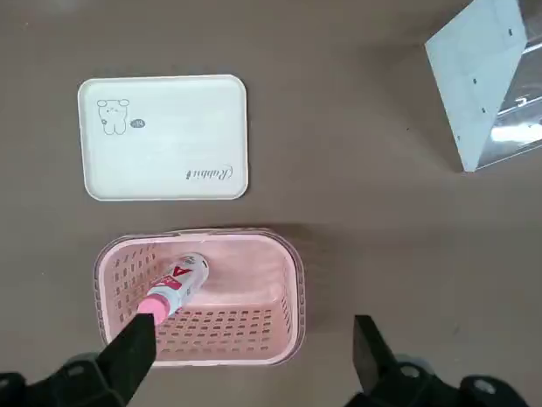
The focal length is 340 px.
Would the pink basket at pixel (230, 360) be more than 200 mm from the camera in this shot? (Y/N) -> Y
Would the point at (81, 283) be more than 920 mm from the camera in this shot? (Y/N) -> N
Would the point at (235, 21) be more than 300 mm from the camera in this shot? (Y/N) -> Y
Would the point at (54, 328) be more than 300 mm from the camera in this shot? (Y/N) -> Y
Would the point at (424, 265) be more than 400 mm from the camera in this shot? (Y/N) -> Y
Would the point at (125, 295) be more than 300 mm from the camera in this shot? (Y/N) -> Y
